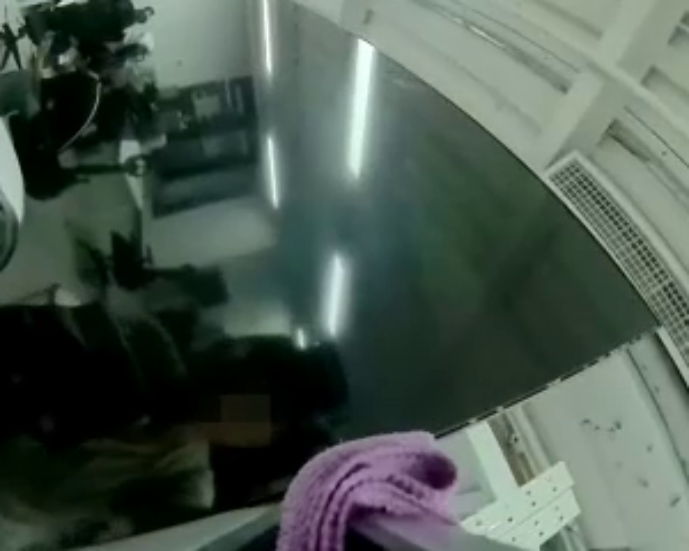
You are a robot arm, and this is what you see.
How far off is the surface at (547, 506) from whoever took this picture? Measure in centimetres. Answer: 45.8 cm
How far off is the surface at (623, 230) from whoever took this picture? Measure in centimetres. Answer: 94.8 cm
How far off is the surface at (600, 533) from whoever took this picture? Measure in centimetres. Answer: 85.5 cm
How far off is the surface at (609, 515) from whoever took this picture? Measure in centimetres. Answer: 84.4 cm
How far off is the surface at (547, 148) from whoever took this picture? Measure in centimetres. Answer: 119.4 cm
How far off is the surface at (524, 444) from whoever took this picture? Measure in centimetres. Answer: 112.8 cm
